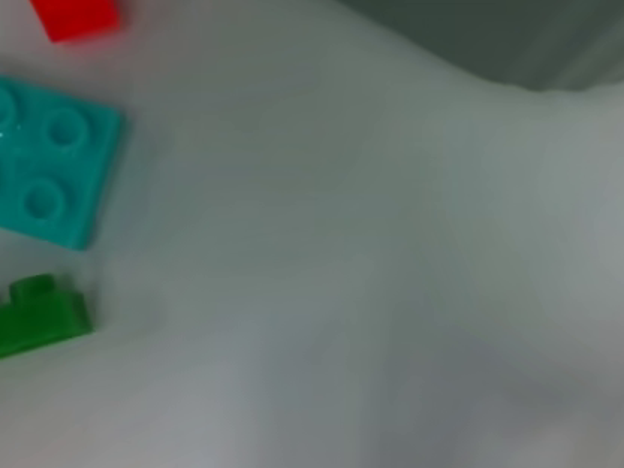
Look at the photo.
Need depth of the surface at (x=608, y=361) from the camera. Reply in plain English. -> The z-distance from the camera to the surface at (x=608, y=361) is 0.195m.
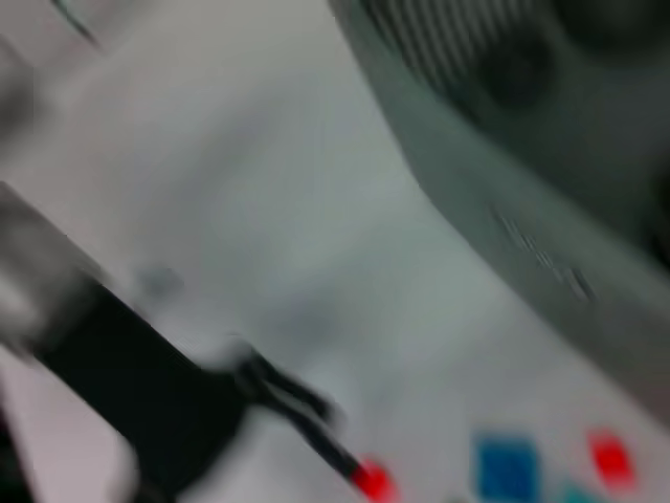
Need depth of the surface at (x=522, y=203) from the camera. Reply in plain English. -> The z-distance from the camera to the surface at (x=522, y=203) is 0.254m.
